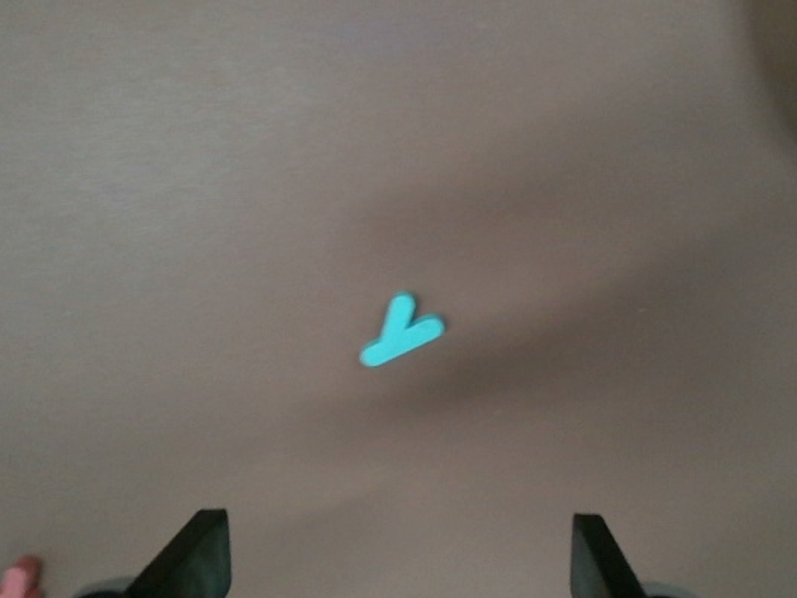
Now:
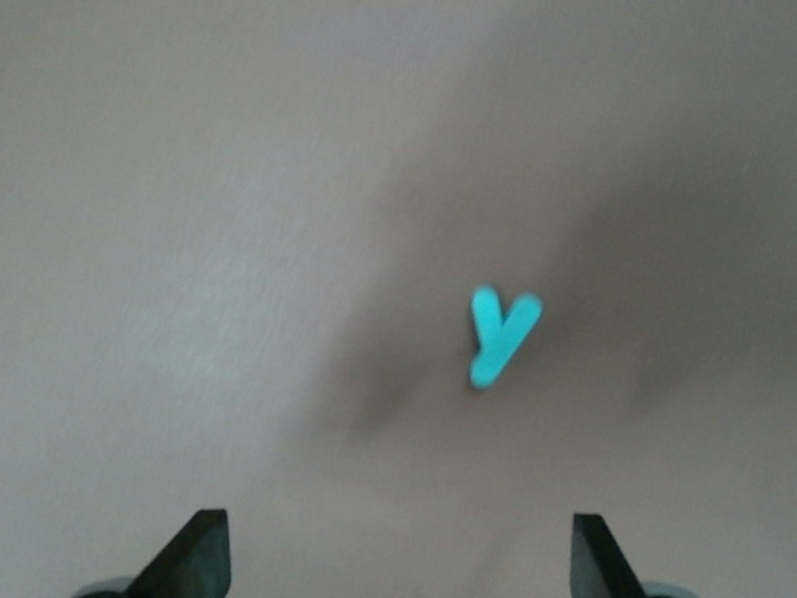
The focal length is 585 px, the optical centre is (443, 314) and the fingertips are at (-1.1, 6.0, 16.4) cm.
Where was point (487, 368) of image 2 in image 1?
[378, 353]
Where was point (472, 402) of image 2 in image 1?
[352, 373]
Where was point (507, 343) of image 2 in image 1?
[403, 343]
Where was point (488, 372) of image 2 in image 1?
[377, 357]
